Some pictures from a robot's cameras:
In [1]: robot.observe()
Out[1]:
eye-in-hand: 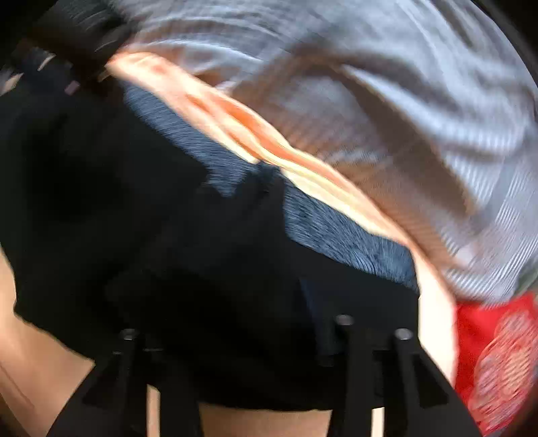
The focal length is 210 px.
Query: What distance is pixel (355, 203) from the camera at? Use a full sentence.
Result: The camera is separated from pixel (355, 203) by 23 cm.
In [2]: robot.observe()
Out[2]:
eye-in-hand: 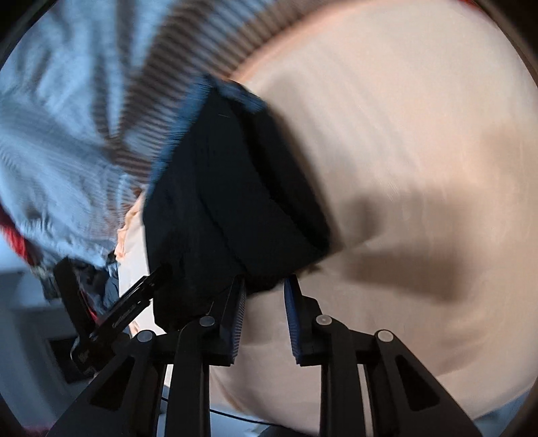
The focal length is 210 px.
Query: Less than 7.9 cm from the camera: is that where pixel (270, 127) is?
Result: No.
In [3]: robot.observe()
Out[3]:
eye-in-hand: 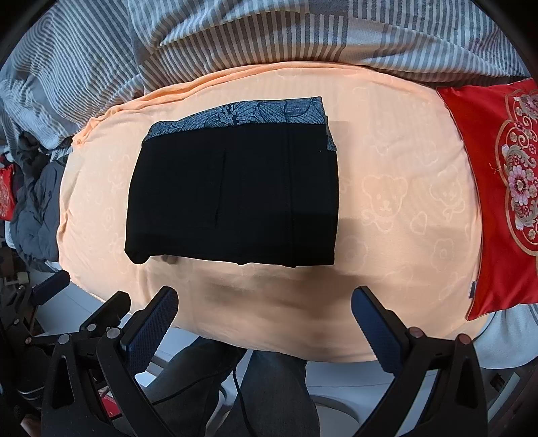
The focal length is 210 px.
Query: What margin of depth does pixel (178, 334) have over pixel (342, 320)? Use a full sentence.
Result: Along the optical axis, pixel (178, 334) is offset behind pixel (342, 320) by 59 cm.
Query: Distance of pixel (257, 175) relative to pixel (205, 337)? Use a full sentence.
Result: A string stretched from pixel (205, 337) to pixel (257, 175) would measure 27 cm.
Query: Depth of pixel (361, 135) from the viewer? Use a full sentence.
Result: The depth at pixel (361, 135) is 25 cm.
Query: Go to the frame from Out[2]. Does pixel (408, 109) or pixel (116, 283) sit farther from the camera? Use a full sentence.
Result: Of the pair pixel (408, 109) and pixel (116, 283), the one farther out is pixel (116, 283).
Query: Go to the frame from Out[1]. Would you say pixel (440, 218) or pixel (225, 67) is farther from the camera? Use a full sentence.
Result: Given pixel (440, 218) and pixel (225, 67), the farther one from the lens is pixel (440, 218).
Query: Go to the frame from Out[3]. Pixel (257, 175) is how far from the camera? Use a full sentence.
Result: Pixel (257, 175) sits 21 cm from the camera.
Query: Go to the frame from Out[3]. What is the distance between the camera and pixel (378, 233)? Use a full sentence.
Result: Judging by eye, pixel (378, 233) is 24 cm from the camera.
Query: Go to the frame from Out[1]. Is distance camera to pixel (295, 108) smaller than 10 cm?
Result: No.
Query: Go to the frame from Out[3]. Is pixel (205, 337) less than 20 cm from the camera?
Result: No.
